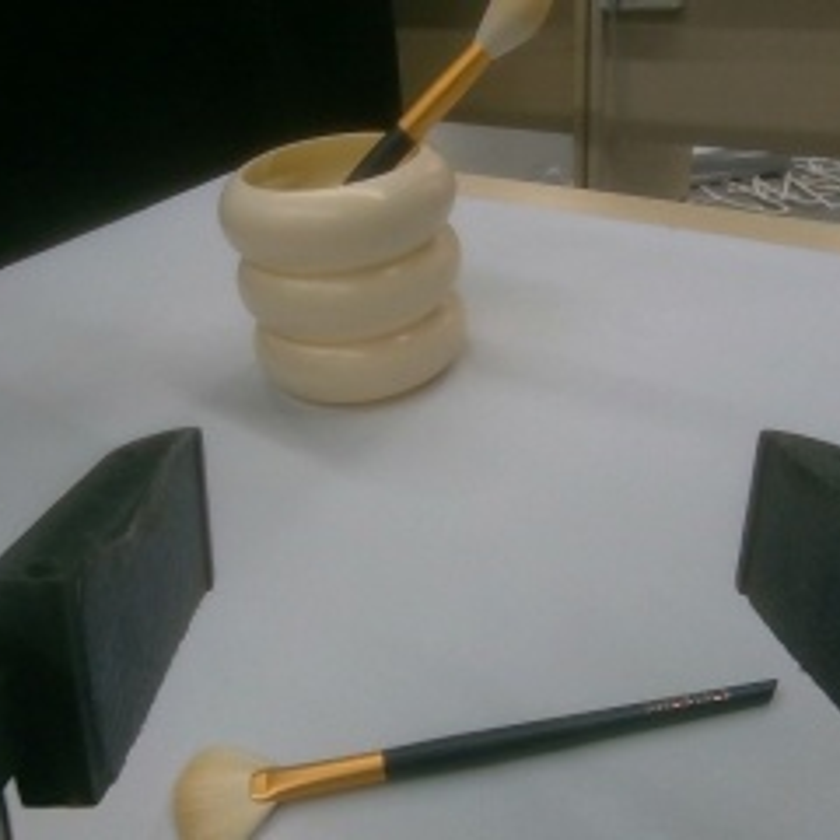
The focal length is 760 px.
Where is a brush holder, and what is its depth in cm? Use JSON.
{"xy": [348, 246], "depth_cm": 29.8}
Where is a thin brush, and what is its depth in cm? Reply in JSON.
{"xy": [232, 785], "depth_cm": 19.7}
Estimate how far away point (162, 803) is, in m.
0.204
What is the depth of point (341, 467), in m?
0.313
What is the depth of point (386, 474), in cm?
30.6
